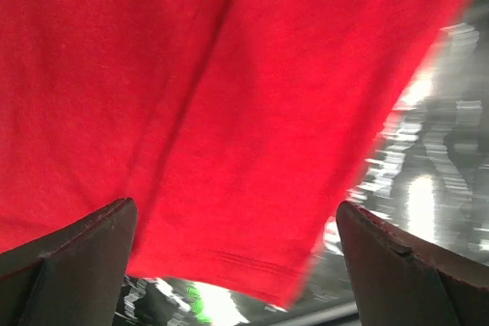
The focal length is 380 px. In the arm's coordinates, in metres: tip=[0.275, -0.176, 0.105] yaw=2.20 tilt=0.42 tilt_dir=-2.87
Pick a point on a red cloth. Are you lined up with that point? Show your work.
Red cloth: pixel (206, 73)
Spot straight below the gripper: (214, 121)
Gap right in the image ≈ -0.005 m
Gap up in the image ≈ 0.029 m
Image right, in the arm's axes = (cos(yaw), sin(yaw)) = (cos(2.20), sin(2.20)) = (-0.589, 0.808)
Image up, in the arm's axes = (-sin(yaw), cos(yaw)) = (-0.808, -0.589)
Move = gap right × image right + gap up × image up = -0.005 × (-0.589, 0.808) + 0.029 × (-0.808, -0.589) = (-0.020, -0.021) m
New position = tip + move = (0.275, -0.176) + (-0.020, -0.021) = (0.255, -0.197) m
Length of the move = √((-0.020)² + (-0.021)²) = 0.029 m
Lined up (within 0.02 m)? 0.029 ≥ 0.02, so no
